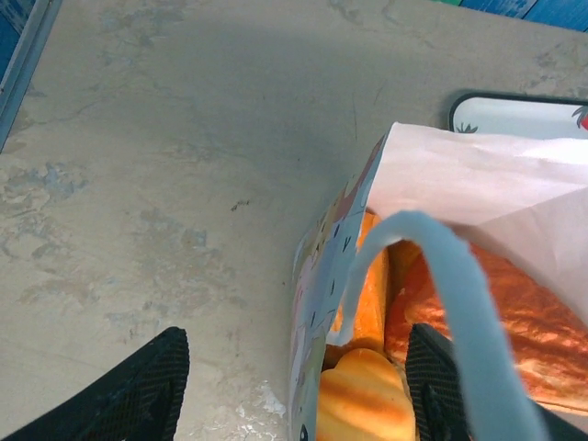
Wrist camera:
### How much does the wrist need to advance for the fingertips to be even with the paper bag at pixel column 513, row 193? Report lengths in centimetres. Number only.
10.5

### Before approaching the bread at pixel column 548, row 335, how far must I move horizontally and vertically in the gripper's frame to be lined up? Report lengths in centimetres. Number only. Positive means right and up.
(11.9, -5.2)

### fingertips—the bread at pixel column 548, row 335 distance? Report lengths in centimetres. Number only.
14.2

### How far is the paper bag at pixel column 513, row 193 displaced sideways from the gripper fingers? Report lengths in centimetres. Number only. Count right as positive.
11.4

